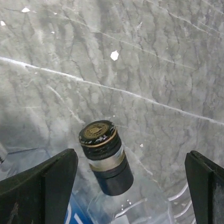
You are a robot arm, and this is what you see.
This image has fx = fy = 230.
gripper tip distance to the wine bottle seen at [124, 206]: 6.6 centimeters
